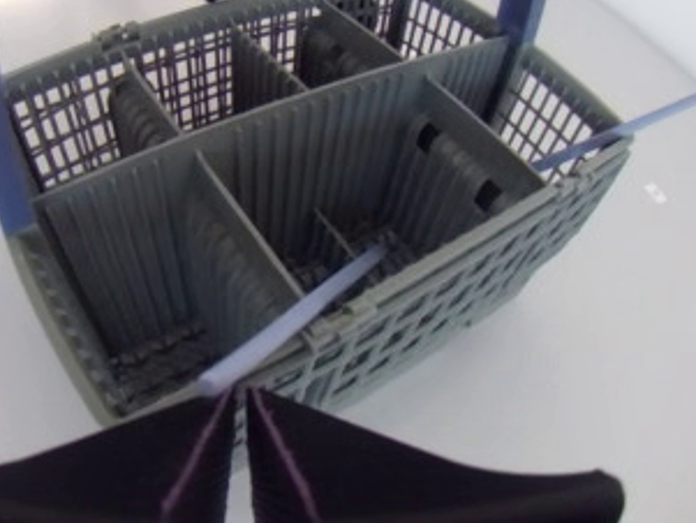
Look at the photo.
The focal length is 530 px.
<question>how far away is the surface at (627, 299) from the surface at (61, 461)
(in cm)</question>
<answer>From the surface at (61, 461) to the surface at (627, 299) it is 32.6 cm.</answer>
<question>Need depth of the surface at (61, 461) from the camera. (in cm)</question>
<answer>Judging by eye, the surface at (61, 461) is 5.0 cm from the camera.</answer>
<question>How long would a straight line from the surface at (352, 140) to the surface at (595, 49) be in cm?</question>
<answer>Going straight from the surface at (352, 140) to the surface at (595, 49) covers 43.1 cm.</answer>
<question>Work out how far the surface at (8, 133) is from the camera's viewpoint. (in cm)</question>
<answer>The estimated depth of the surface at (8, 133) from the camera is 10.1 cm.</answer>
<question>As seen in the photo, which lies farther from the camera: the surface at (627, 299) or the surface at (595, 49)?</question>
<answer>In this photo, of the surface at (627, 299) and the surface at (595, 49), the more distant one is the surface at (595, 49).</answer>
